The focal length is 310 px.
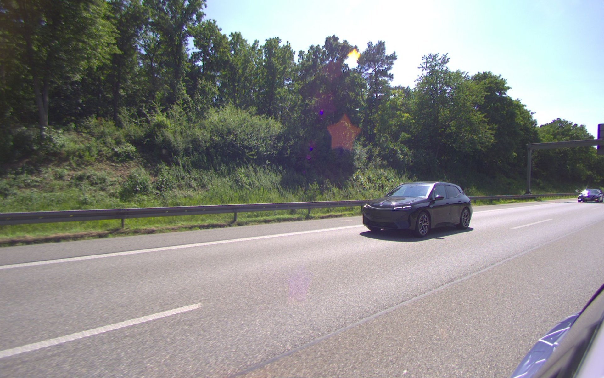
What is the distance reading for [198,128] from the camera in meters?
20.1

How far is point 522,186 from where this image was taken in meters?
49.9

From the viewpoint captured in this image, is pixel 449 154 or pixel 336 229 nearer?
pixel 336 229

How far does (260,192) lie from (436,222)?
998 centimetres

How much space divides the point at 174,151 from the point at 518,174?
61921 millimetres

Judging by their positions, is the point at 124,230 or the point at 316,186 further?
the point at 316,186

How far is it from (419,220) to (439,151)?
107 ft

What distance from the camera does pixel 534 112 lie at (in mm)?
58842

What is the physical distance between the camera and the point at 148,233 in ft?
32.8

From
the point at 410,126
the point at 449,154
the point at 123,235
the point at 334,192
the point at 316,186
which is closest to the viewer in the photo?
the point at 123,235

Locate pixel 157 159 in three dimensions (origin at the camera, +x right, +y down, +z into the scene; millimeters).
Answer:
(-7694, -1352, 17099)

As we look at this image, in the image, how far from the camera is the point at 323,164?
24.5m

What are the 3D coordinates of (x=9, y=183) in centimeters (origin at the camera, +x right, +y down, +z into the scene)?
(-1105, -7, 1195)

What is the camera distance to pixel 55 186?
12818 mm

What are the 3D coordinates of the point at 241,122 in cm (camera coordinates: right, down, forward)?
(-391, -419, 2163)

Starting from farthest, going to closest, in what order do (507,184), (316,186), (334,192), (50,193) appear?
(507,184), (334,192), (316,186), (50,193)

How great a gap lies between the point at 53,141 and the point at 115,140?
10.7ft

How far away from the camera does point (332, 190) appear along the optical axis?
71.3ft

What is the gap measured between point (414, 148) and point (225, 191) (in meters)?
29.7

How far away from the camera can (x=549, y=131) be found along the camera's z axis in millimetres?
67877

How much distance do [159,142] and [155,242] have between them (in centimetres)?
1078

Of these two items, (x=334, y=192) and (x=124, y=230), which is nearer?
(x=124, y=230)

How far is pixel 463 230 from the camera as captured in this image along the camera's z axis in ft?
35.3
